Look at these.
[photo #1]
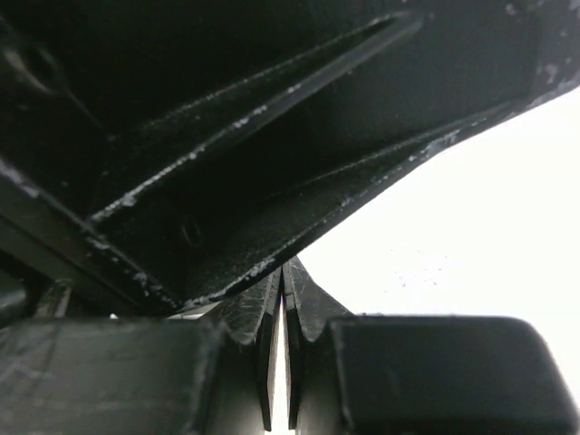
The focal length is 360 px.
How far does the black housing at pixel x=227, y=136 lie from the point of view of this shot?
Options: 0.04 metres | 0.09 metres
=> 0.04 metres
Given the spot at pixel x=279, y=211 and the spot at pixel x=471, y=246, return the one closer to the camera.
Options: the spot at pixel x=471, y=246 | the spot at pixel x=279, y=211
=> the spot at pixel x=279, y=211
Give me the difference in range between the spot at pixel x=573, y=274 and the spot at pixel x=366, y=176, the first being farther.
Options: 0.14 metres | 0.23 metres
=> 0.14 metres
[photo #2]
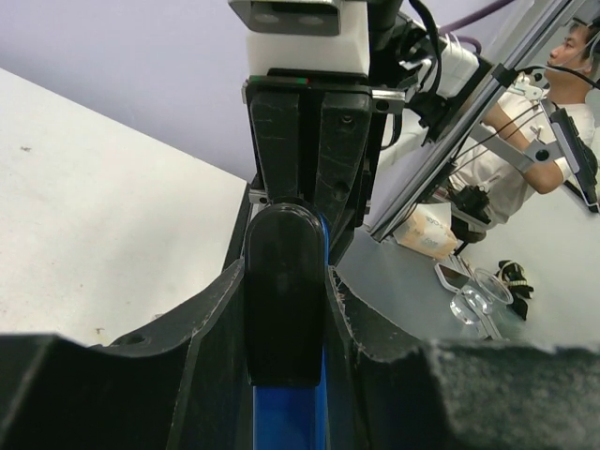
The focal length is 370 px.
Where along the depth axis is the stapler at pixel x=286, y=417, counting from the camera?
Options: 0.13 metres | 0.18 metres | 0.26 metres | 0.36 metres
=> 0.13 metres
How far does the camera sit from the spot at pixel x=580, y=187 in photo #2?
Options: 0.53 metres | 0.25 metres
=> 0.53 metres
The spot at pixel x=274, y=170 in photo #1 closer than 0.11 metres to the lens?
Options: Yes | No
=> Yes
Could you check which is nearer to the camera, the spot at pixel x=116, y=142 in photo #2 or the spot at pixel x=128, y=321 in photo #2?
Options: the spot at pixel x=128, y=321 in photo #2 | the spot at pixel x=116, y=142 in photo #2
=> the spot at pixel x=128, y=321 in photo #2
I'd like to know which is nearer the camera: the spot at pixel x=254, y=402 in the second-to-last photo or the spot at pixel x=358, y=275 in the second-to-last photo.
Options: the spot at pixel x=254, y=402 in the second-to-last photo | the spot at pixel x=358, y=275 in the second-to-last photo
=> the spot at pixel x=254, y=402 in the second-to-last photo
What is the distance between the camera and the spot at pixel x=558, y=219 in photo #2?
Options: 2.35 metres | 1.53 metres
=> 2.35 metres
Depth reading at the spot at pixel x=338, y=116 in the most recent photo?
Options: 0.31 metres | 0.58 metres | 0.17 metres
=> 0.17 metres
